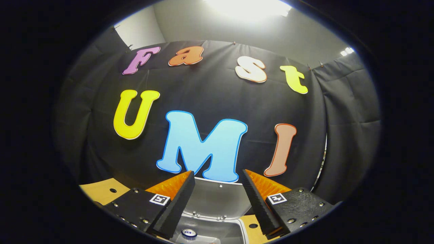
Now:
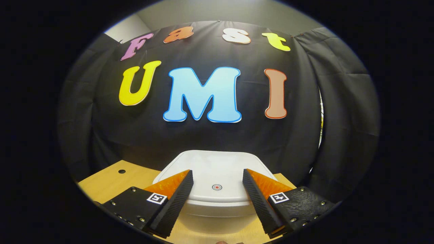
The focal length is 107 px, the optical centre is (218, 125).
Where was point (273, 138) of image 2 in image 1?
hidden
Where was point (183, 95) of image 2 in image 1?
[179, 147]
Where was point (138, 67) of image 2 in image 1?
[136, 92]
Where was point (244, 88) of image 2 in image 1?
[248, 148]
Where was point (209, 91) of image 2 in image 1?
[208, 149]
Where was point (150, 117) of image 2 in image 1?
[143, 157]
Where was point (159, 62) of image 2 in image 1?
[158, 94]
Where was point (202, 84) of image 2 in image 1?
[202, 139]
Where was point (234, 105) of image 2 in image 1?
[233, 167]
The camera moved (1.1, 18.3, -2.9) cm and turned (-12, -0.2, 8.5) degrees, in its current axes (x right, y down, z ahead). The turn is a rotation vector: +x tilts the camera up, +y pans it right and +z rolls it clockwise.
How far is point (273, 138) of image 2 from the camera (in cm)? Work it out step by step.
Match in image 1: hidden, so can't triangulate
Estimated depth ≈ 52.3 cm
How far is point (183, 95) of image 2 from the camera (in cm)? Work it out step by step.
Match in image 1: (179, 147)
Lens distortion: too large to triangulate
Estimated depth ≈ 43.7 cm
